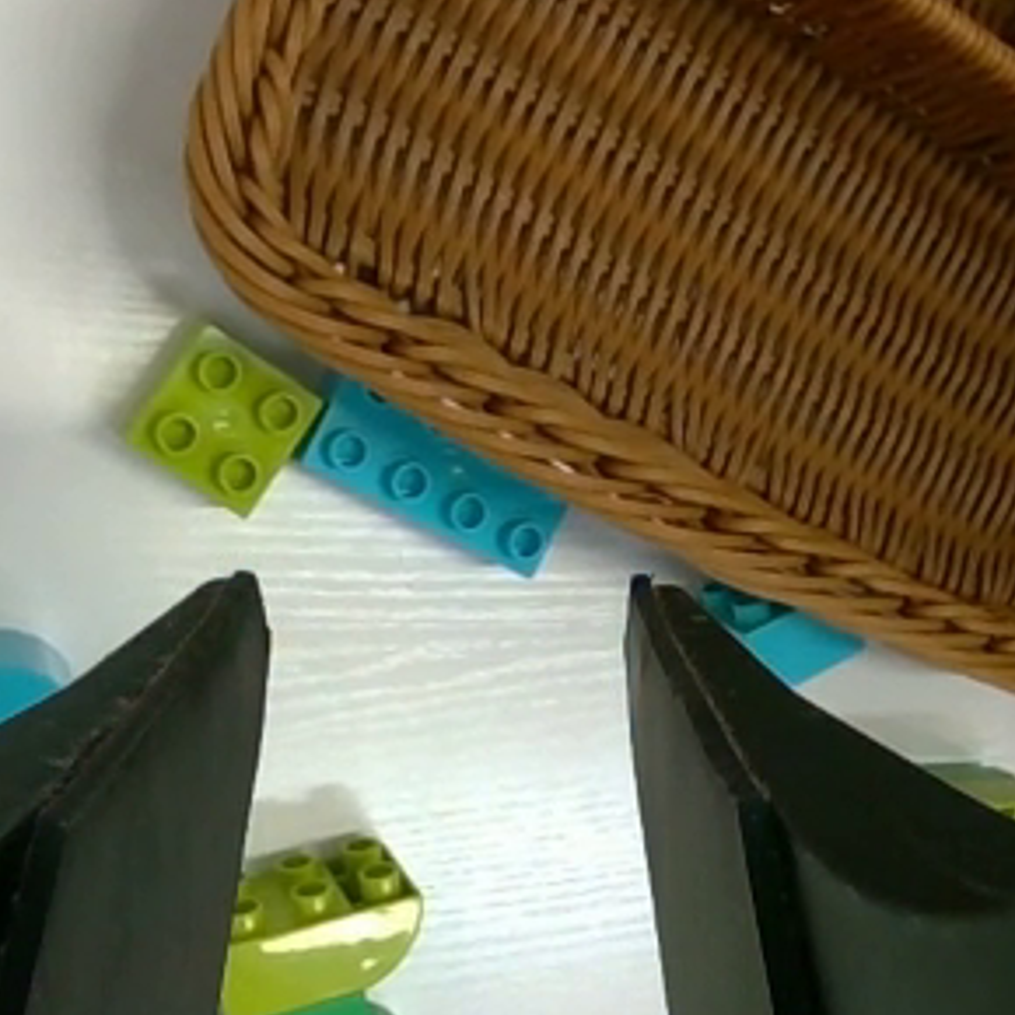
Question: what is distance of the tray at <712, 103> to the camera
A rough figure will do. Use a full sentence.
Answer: The depth of the tray at <712, 103> is 34 cm.

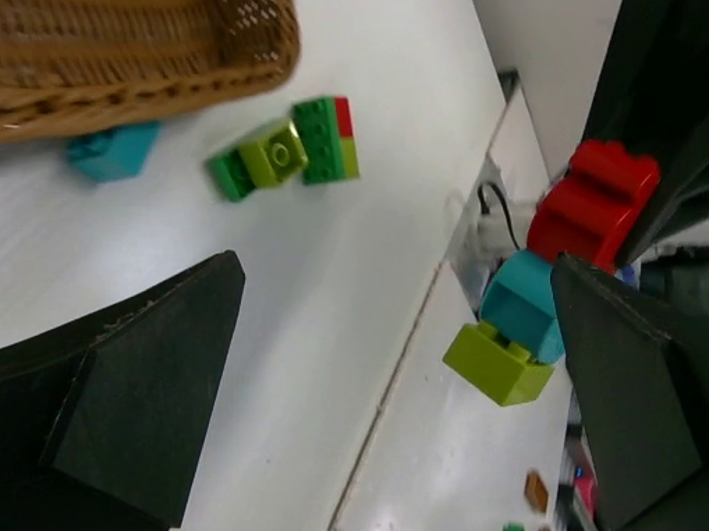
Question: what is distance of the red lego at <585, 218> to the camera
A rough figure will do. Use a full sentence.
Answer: The depth of the red lego at <585, 218> is 22 cm.

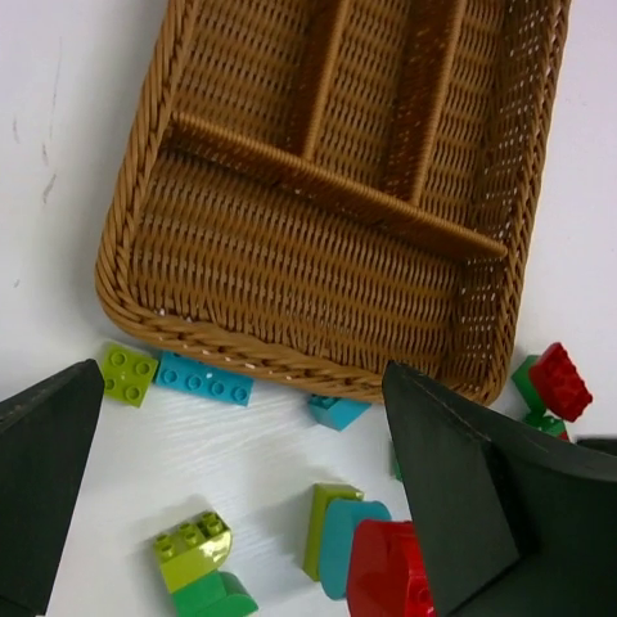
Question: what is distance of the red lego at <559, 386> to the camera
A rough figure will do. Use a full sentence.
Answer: The depth of the red lego at <559, 386> is 42 cm.

